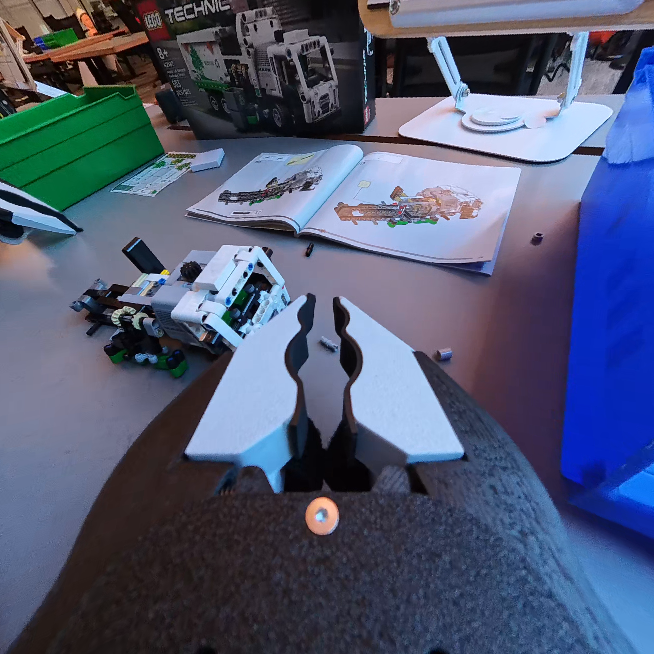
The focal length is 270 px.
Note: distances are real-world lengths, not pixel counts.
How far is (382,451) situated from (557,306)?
210 mm

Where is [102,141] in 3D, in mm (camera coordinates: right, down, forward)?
(-376, -311, 460)

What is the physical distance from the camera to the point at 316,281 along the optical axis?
25.9 cm

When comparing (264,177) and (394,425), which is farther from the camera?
(264,177)

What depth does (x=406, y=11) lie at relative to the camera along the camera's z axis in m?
0.28

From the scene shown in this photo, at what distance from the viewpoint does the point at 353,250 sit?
0.28m

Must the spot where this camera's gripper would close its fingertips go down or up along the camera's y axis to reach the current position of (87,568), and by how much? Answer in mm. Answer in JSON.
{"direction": "down", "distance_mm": 56}

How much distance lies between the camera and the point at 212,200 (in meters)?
0.38

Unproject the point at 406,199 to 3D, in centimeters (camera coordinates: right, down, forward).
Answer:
(8.9, -14.1, 30.4)

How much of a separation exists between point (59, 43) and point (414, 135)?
4.96 metres

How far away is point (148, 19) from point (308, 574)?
0.69 meters

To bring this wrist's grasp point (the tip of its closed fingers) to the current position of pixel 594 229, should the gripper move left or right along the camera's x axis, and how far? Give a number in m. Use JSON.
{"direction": "right", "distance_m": 0.191}

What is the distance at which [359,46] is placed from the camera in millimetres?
362

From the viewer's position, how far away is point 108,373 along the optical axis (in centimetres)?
23.5

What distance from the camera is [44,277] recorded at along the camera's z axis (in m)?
0.34

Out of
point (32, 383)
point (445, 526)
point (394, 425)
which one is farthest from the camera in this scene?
point (32, 383)

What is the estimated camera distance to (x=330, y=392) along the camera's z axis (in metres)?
0.19

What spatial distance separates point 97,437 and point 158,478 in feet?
0.66

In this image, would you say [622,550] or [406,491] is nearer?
[406,491]

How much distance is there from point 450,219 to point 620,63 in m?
3.51

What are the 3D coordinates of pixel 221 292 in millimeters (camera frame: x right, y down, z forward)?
(-67, -22, 175)

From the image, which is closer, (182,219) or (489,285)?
(489,285)

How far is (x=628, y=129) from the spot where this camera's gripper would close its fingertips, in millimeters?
229

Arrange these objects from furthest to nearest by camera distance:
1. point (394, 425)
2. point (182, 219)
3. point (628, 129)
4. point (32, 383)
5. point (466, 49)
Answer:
point (466, 49), point (182, 219), point (32, 383), point (628, 129), point (394, 425)

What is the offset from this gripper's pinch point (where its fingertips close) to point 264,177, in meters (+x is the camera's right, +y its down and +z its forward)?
(-0.091, -0.204, 0.249)

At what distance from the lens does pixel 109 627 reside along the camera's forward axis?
0.04m

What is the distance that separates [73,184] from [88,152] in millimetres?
58
